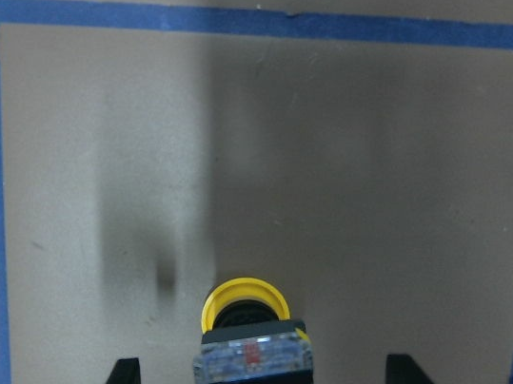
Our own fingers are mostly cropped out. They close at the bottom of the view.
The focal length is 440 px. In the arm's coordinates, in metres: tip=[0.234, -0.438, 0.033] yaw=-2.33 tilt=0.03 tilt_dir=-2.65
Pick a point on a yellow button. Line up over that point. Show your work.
Yellow button: pixel (246, 360)
Where the gripper would land: (260, 368)
Gap right in the picture: about -0.007 m
Gap up in the picture: about 0.016 m
Picture right, in the arm's axes = (cos(yaw), sin(yaw)) = (cos(-2.33), sin(-2.33)) = (-0.688, -0.725)
Picture up, in the arm's axes = (-sin(yaw), cos(yaw)) = (0.725, -0.688)
Move = gap right * picture right + gap up * picture up = -0.007 * (-0.688, -0.725) + 0.016 * (0.725, -0.688) = (0.016, -0.006) m
Goal = tip + move = (0.234, -0.438) + (0.016, -0.006) = (0.250, -0.444) m
Length of the move = sqrt(0.016^2 + (-0.006)^2) = 0.017 m
Lined up to begin with (within 0.02 m)? 0.017 < 0.02, so yes
